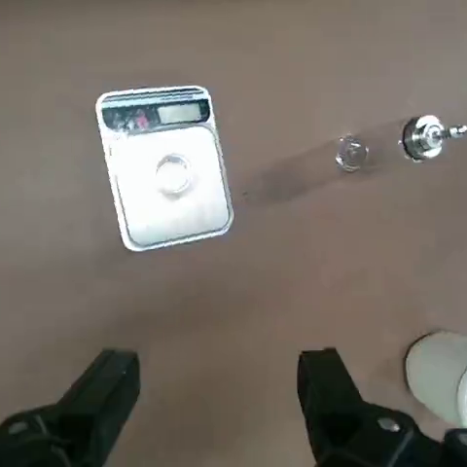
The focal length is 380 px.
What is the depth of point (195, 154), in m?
0.499
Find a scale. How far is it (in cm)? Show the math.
Pixel: (162, 155)
Edge pixels: (150, 89), (180, 243)
Apparent size = √((180 - 150)² + (243 - 89)²) = 157 px
Real size ≈ 20.4 cm
Depth = focal length · real size / apparent size = 380 · 20.4 / 157 = 49.4 cm
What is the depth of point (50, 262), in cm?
47.9
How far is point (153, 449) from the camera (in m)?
0.542
